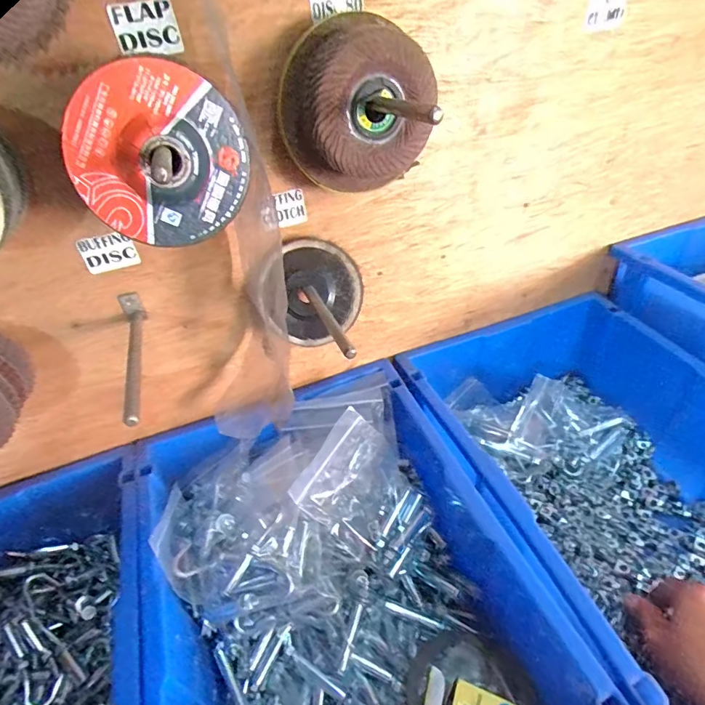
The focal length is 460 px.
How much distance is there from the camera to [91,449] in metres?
0.473

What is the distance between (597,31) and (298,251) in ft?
1.078

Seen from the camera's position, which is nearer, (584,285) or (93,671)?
(93,671)

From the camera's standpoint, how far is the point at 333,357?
1.704 ft

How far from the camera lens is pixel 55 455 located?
45.9cm

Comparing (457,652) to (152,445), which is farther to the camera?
(152,445)

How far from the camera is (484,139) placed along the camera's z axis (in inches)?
16.96

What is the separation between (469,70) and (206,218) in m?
0.268

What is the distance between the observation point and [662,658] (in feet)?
1.183

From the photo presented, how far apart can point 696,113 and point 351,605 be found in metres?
0.627

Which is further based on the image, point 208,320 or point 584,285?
point 584,285

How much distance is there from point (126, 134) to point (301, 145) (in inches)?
5.33

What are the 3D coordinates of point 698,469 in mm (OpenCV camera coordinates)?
(401, 135, 531)

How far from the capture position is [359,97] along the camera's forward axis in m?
0.309

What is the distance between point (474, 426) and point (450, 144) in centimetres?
34.5

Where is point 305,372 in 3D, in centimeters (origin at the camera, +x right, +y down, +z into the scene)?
(-5.3, 2.3, 51.6)

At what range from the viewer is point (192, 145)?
0.263 m

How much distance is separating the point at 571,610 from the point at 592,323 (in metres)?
0.390

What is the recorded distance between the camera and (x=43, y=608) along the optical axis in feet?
1.529

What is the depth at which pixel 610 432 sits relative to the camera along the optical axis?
56.6 cm

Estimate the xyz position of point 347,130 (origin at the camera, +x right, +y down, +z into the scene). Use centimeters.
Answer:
(-0.4, -15.3, 31.6)

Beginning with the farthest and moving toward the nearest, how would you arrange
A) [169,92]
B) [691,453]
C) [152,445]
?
[691,453] > [152,445] > [169,92]

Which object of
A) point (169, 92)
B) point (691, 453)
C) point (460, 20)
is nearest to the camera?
point (169, 92)
